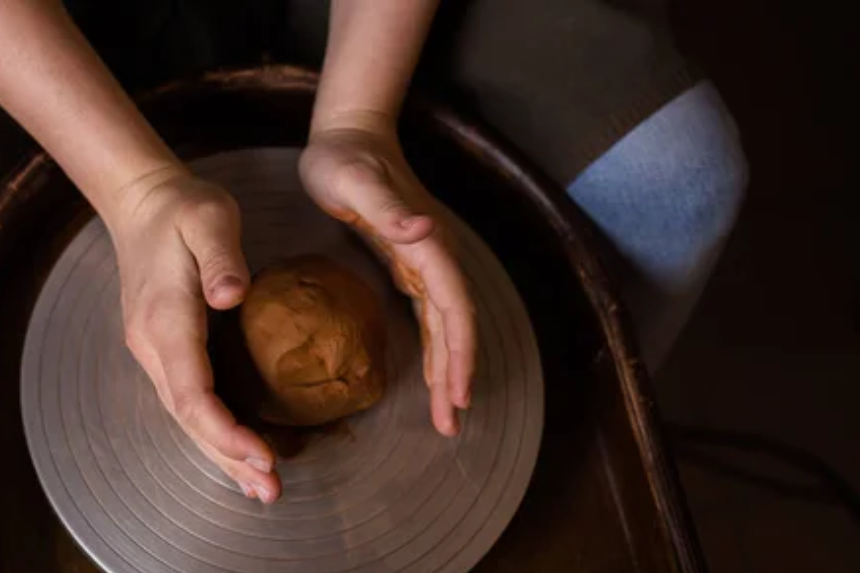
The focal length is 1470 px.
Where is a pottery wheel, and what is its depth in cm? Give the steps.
Location: (333, 489)
Opposite edges: (22, 406), (526, 481)
Apparent size = √((526 − 22)² + (481 − 406)²) = 510 px
True size ≈ 29.4 cm
Depth = focal length × true size / apparent size = 1470 × 29.4 / 510 = 84.7 cm
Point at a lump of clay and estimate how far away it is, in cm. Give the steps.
Location: (313, 341)
Opposite edges: (298, 258), (331, 420)
Apparent size = √((331 − 298)² + (420 − 258)²) = 165 px
True size ≈ 9.2 cm
Depth = focal length × true size / apparent size = 1470 × 9.2 / 165 = 82.0 cm
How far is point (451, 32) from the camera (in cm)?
95.3
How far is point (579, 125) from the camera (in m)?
0.928
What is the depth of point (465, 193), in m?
0.952
